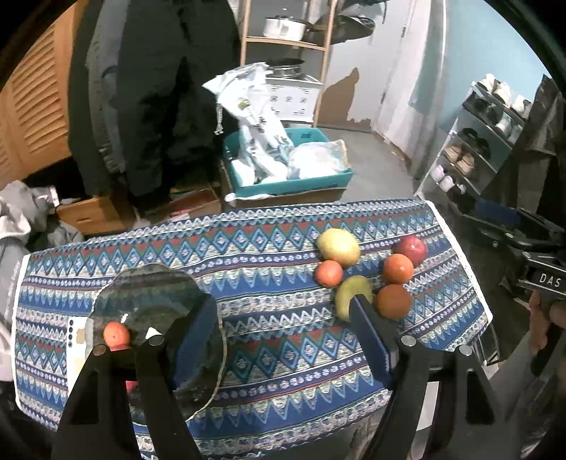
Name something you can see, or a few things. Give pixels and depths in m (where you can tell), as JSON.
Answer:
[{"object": "shoe rack", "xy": [478, 142]}, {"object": "patterned blue tablecloth", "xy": [283, 372], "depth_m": 0.255}, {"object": "small orange fruit", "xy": [116, 334], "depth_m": 0.227}, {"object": "teal crate", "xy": [283, 184], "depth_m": 0.536}, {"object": "clear glass plate", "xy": [156, 311]}]

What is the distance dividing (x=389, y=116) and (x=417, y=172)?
0.589 m

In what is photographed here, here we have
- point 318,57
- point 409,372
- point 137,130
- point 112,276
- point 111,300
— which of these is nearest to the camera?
point 409,372

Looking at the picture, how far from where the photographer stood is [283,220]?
1.366 ft

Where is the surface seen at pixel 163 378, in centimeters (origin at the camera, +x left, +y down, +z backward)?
(3.9, 4.6, -5.3)

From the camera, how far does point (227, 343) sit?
0.270 metres

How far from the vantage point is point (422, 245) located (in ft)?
1.268

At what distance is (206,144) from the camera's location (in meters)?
0.539

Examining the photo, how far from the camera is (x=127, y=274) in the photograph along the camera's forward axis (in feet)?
0.941

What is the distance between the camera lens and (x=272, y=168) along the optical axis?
575mm

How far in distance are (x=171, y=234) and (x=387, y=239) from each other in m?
0.455

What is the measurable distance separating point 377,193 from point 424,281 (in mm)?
881

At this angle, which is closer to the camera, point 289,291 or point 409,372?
point 409,372

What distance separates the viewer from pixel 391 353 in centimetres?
6.7

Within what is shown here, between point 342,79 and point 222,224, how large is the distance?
5.168 feet

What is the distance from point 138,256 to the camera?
337mm

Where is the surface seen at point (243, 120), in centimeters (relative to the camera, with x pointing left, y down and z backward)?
(9.4, -28.9, -46.7)

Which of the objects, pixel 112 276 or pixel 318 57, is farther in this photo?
pixel 318 57
